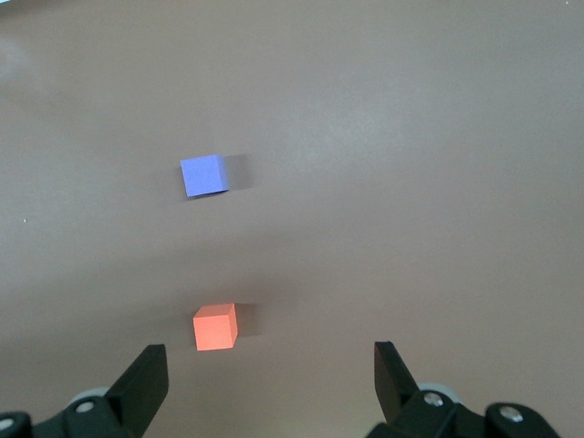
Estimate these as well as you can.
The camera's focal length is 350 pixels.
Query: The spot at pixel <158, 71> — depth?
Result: about 609 millimeters
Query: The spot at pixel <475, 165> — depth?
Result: about 630 millimeters
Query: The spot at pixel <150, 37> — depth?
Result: about 602 millimeters
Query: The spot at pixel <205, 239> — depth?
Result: about 649 millimeters
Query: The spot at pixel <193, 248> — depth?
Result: about 651 millimeters
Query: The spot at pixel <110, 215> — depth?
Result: about 643 millimeters
